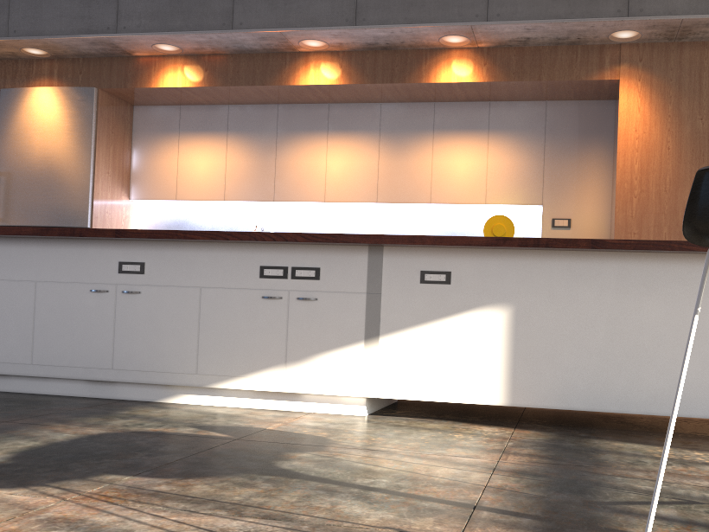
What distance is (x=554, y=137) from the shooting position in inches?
255

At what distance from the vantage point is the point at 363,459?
2.86 meters

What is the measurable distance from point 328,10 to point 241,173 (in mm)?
1859

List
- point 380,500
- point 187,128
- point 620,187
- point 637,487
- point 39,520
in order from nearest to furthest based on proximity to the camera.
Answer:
1. point 39,520
2. point 380,500
3. point 637,487
4. point 620,187
5. point 187,128

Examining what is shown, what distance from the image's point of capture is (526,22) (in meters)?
5.57

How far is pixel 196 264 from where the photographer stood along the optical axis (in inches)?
172

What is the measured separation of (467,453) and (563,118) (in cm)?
419

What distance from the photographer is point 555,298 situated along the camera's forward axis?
3.81m

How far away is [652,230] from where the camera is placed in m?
5.67

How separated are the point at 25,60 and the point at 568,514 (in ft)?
22.2

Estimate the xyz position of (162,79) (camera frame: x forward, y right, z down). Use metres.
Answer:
(6.91, -1.66, -1.61)

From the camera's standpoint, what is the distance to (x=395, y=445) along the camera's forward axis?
3202 mm

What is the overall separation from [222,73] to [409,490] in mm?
5130

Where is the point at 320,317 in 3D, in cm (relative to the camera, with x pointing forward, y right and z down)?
(414, -18, 28)

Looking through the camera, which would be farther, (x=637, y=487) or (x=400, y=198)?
(x=400, y=198)

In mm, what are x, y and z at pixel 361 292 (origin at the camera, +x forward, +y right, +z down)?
(4083, 41, 143)

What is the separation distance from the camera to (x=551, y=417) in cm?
427

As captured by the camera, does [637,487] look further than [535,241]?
No

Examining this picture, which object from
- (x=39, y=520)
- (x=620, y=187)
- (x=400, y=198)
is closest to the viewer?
(x=39, y=520)

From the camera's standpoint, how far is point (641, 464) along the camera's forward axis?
2.89 meters

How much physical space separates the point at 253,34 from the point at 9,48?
2332 mm

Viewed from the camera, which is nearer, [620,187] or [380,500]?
[380,500]

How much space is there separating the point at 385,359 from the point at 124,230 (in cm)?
162
